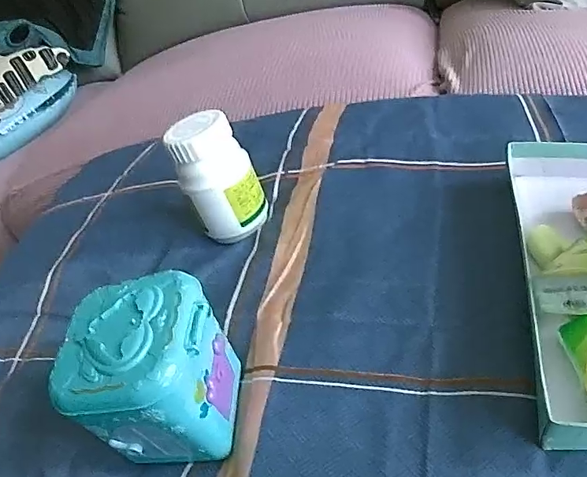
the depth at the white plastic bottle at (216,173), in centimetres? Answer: roughly 35.7cm
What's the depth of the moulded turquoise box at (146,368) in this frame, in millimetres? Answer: roughly 199mm
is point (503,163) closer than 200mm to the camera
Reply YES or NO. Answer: NO
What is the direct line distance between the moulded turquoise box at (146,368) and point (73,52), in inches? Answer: roughly 45.0in
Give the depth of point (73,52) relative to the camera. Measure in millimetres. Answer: roughly 1079mm
